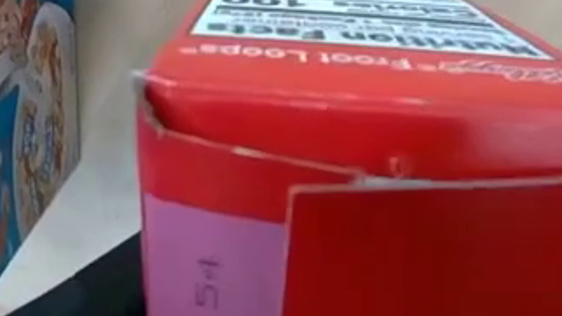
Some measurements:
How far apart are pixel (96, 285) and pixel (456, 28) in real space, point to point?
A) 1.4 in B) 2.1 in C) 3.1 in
B) 2.1 in
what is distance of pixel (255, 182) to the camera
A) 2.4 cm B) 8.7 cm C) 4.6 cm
C) 4.6 cm
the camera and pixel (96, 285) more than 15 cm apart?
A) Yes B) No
B) No
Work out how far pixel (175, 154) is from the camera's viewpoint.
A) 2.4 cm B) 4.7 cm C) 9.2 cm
B) 4.7 cm
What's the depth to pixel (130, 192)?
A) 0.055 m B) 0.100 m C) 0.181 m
C) 0.181 m
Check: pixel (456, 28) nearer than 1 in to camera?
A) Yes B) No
B) No
